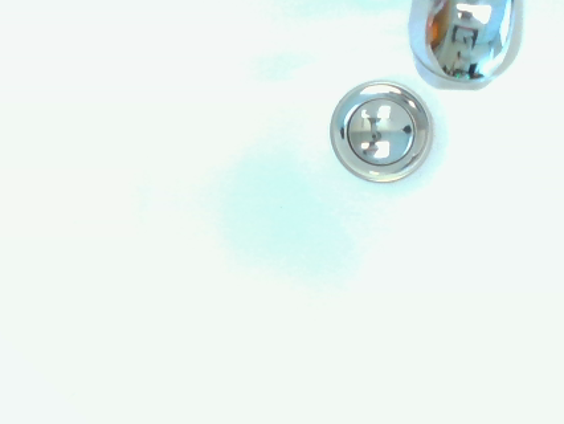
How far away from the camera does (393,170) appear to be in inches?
19.84

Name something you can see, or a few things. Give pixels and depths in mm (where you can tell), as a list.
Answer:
- drain (380, 131): 504 mm
- short curved spout (466, 5)

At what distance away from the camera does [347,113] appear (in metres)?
0.508

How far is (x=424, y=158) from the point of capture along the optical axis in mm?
505

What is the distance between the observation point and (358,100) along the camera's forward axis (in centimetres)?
50.8

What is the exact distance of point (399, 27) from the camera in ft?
1.690
